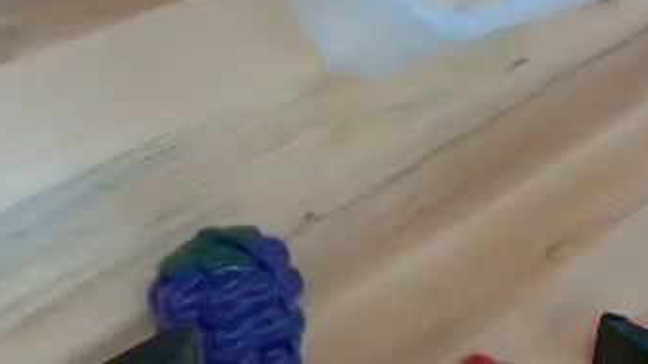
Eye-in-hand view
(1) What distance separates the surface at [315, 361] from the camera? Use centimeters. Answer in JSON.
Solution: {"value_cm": 23.3}
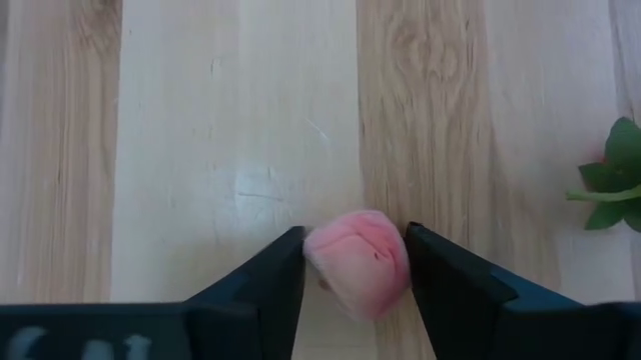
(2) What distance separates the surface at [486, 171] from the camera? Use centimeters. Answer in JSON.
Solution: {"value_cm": 11.0}
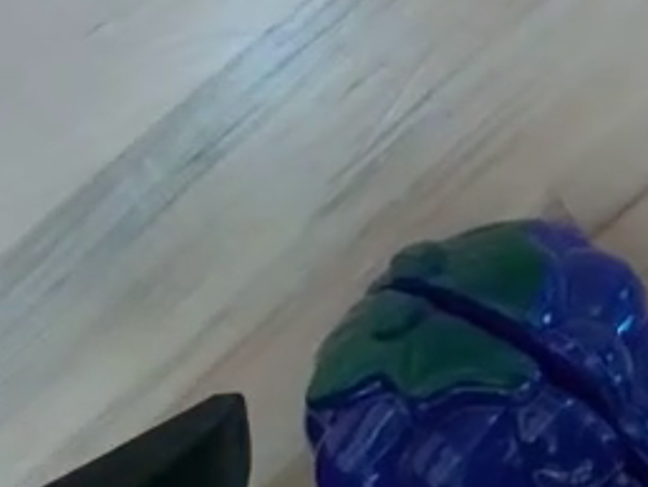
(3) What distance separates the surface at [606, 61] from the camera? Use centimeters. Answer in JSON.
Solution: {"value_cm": 12.0}
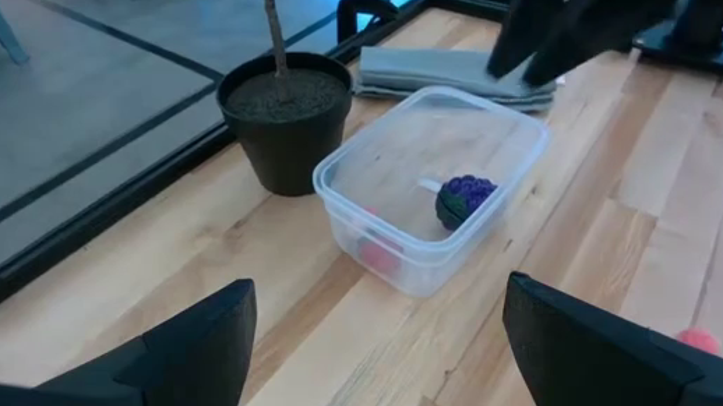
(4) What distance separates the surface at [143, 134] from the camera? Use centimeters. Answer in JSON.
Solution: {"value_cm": 196.9}
